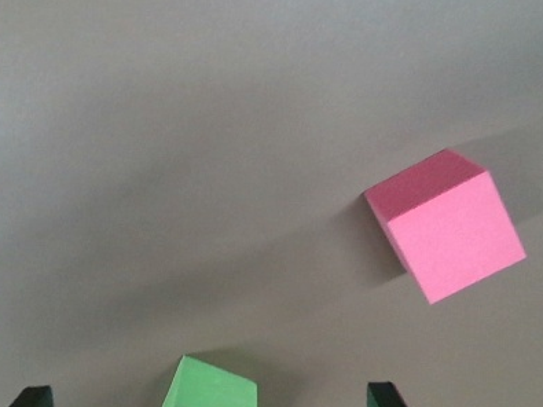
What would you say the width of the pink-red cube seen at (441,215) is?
About 6.2 centimeters, judging by the image.
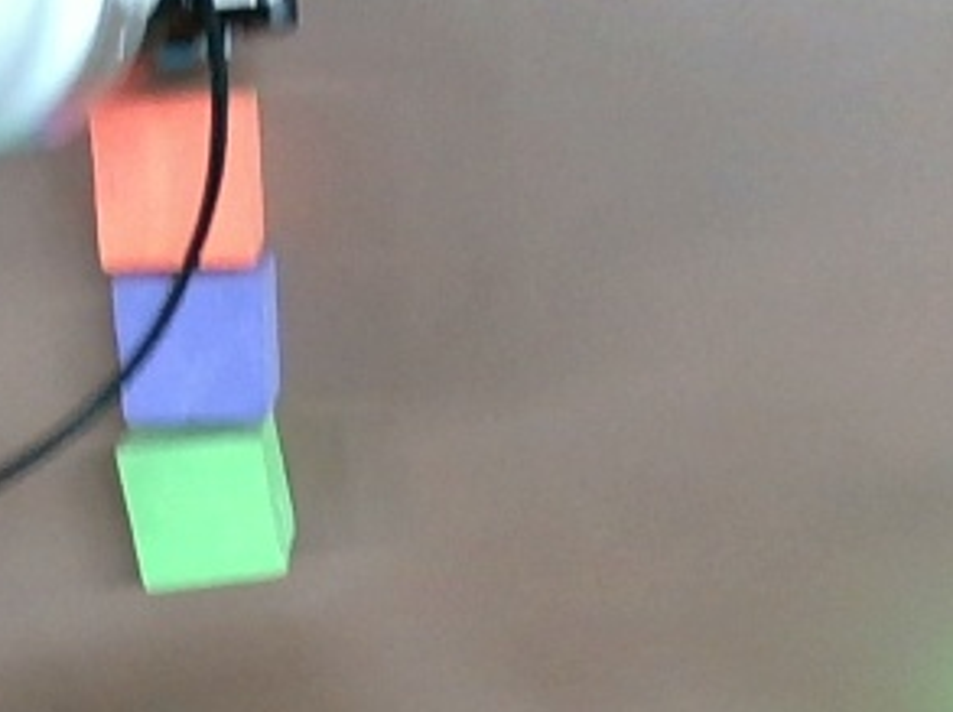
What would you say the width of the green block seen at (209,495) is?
About 6.4 centimeters, judging by the image.
